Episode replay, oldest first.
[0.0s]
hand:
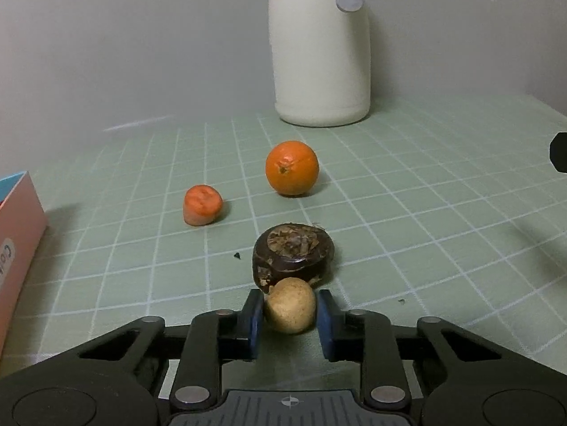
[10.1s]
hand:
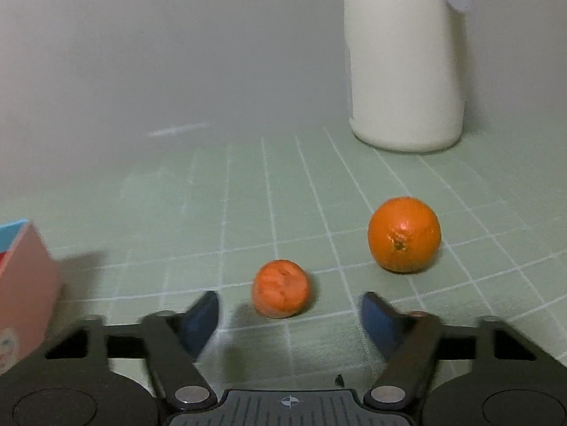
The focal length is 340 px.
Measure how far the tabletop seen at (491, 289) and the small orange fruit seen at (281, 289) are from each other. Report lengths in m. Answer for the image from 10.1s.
0.121 meters
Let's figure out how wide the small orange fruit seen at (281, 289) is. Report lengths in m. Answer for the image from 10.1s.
0.031 meters
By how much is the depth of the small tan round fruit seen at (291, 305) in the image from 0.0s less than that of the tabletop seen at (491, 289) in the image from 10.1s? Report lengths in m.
0.024 meters
